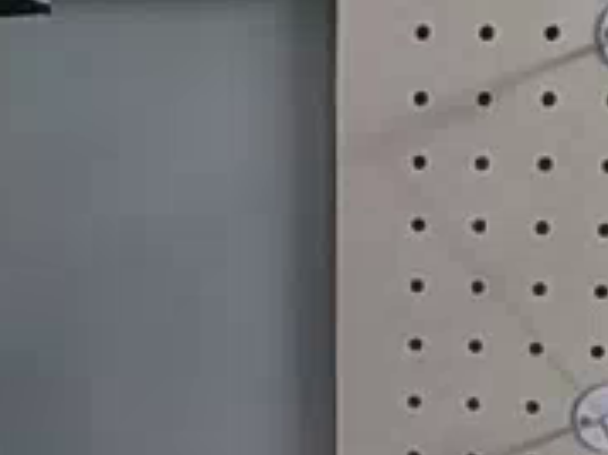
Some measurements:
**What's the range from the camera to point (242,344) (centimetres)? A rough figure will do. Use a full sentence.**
The distance from the camera to point (242,344) is 40 cm.

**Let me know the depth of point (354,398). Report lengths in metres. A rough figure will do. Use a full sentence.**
From the lens, point (354,398) is about 0.36 m away.

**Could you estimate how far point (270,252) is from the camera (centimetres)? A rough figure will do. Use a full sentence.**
The distance between the lens and point (270,252) is 40 cm.

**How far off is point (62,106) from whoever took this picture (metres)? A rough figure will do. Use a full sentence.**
The range from the camera to point (62,106) is 0.41 m.

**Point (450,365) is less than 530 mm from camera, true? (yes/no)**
Yes

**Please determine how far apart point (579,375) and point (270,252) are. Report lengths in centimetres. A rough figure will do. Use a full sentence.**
Measured point to point, point (579,375) and point (270,252) are 17 cm apart.

